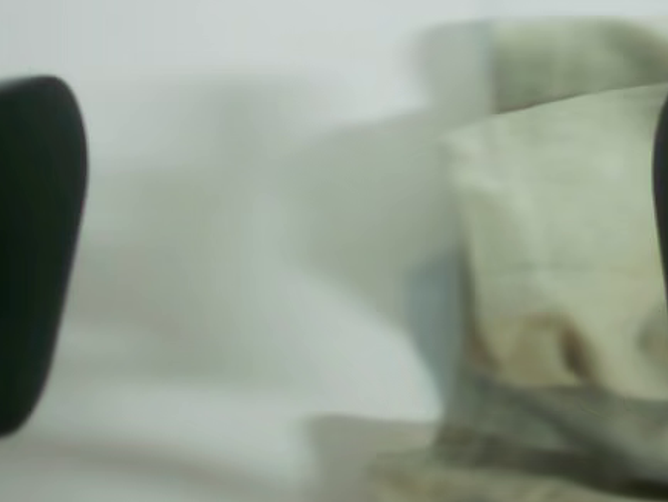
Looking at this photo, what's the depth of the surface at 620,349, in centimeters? Roughly 18.1 centimeters from the viewpoint.
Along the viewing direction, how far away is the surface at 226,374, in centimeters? I'd estimate 26.4 centimeters.
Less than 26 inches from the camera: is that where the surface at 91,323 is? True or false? true
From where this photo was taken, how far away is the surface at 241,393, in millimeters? Looks like 262 millimeters.
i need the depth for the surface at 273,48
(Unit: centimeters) The depth is 23.3 centimeters.
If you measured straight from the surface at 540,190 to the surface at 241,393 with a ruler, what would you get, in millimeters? That's roughly 117 millimeters.
